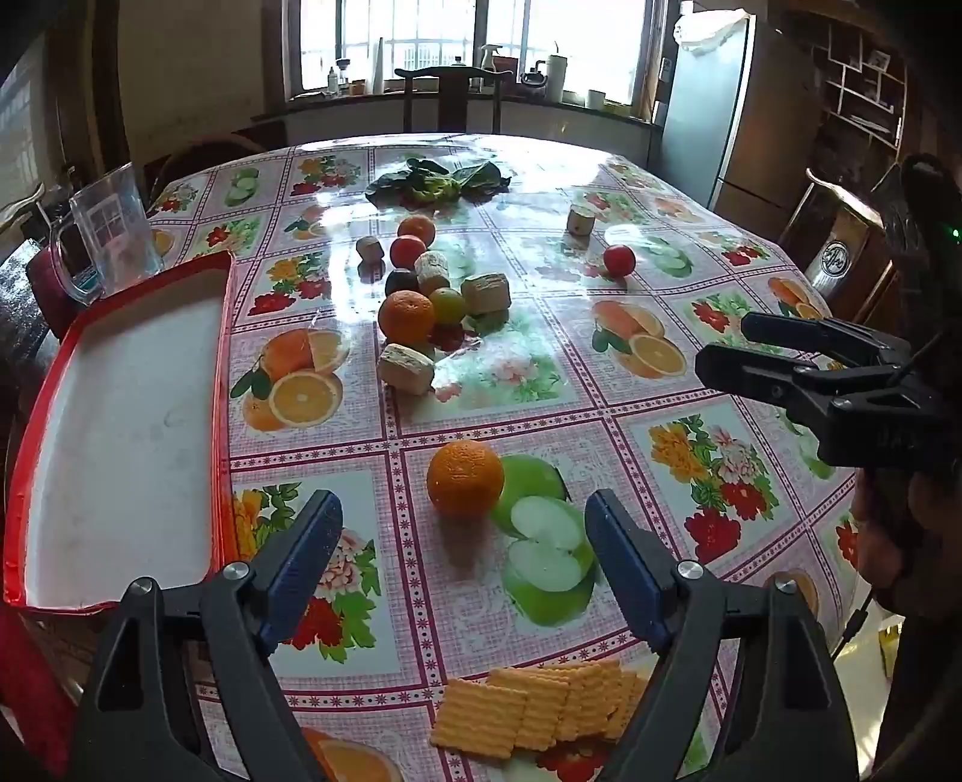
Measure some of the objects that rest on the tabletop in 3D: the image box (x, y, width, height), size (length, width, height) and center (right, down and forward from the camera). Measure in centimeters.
orange fruit: [426, 440, 78, 77]; [3.2, 2.8, 3.0]; [-0.8, 4.3, 16.3] cm
beige cylindrical block: [376, 343, 59, 53]; [3.2, 1.8, 2.3]; [-4.3, -0.9, 20.8] cm

